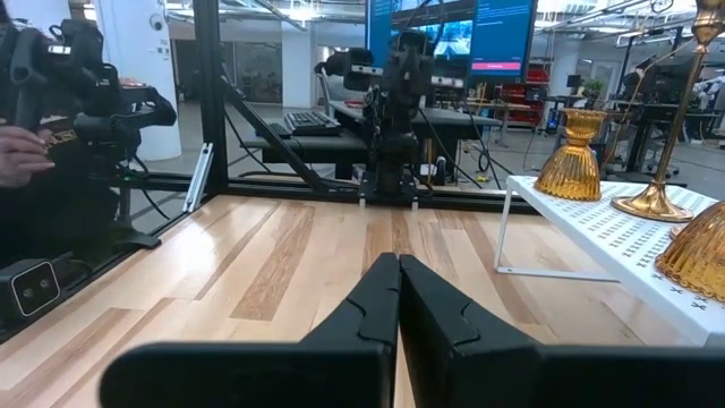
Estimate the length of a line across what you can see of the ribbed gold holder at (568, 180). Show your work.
Actual size ≈ 9.6 cm
Edges: (567, 198), (572, 109)
Apparent size = √((572 - 567)² + (198 - 109)²) = 89 px
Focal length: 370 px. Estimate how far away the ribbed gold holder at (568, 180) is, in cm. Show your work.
Depth = focal length · actual size / apparent size = 370 · 9.6 / 89 = 39.9 cm
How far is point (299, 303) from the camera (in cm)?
41.5
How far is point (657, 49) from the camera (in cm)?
385.5
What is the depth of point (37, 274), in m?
0.357
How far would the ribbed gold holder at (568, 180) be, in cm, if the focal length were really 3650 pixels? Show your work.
Depth = focal length · actual size / apparent size = 3650 · 9.6 / 89 = 393.7 cm
